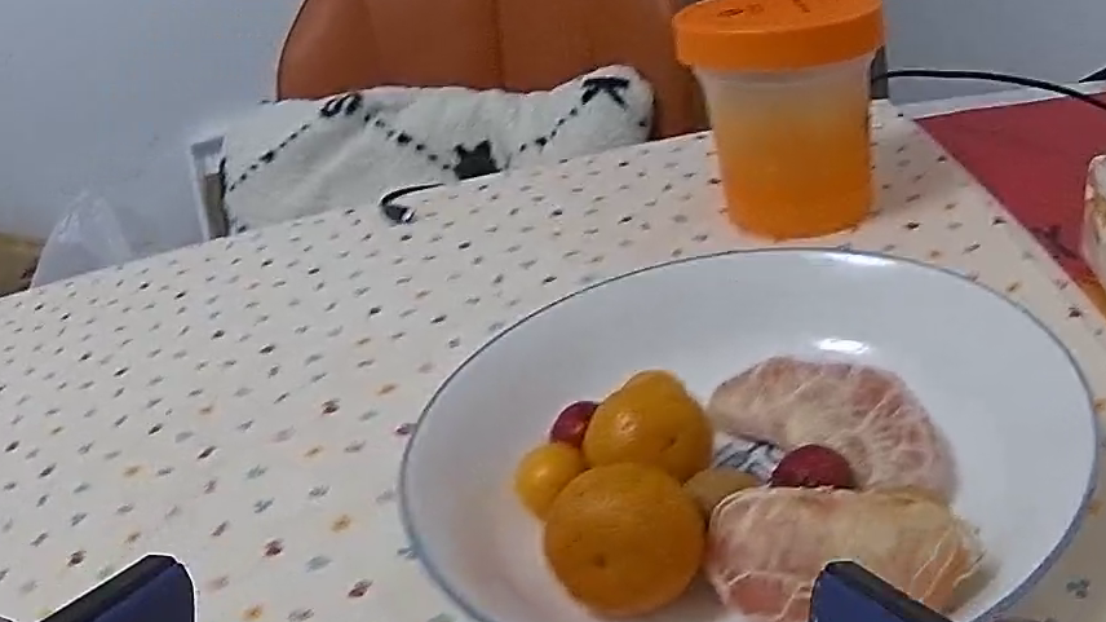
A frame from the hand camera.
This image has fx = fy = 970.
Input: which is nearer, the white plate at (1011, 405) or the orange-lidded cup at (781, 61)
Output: white plate
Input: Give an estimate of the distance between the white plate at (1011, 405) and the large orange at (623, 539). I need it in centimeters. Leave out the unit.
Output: 13.1
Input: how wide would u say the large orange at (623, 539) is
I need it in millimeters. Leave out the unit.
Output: 42
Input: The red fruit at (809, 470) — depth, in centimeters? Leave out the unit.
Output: 26.1
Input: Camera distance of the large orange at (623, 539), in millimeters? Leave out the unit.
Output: 244
